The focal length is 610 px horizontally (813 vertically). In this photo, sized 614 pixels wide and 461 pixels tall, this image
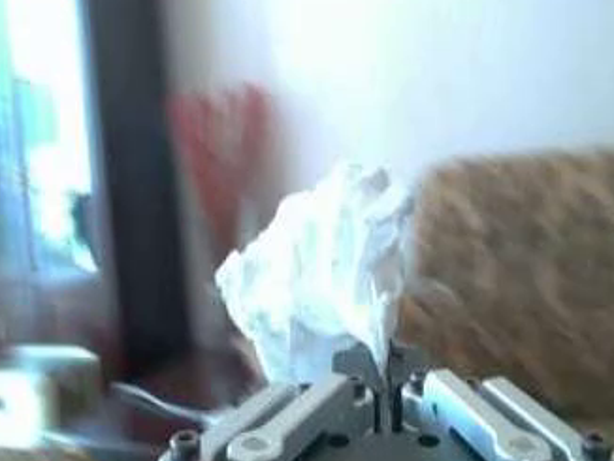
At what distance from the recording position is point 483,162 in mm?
1736

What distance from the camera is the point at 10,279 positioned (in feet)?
8.761

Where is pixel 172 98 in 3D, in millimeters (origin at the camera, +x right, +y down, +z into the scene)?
(-574, -429, 2635)

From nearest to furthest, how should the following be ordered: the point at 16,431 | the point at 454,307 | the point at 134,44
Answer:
the point at 454,307, the point at 16,431, the point at 134,44

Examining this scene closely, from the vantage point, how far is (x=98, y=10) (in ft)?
7.648

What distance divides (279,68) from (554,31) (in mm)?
1022

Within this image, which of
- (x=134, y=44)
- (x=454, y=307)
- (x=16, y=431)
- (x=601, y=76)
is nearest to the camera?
(x=454, y=307)

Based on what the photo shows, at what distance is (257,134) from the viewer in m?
2.375

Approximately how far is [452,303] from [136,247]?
141.2cm

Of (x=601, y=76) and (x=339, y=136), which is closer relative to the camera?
(x=601, y=76)

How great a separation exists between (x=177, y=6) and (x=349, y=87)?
87.1cm

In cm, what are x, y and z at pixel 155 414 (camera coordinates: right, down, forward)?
(-44.7, 40.7, 188.1)

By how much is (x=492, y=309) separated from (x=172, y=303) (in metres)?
1.418

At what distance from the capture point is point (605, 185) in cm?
155.7

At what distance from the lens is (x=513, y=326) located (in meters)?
1.633

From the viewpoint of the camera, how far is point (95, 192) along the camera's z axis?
234.3 cm

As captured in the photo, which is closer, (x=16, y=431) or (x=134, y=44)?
(x=16, y=431)

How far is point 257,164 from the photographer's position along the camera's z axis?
7.772 feet

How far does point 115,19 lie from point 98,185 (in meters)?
0.497

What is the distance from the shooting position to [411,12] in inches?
81.42

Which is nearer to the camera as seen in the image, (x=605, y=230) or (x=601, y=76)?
(x=605, y=230)

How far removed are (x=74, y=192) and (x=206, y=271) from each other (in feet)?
1.848

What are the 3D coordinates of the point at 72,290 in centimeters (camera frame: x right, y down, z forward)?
(-91.6, 17.1, 247.0)
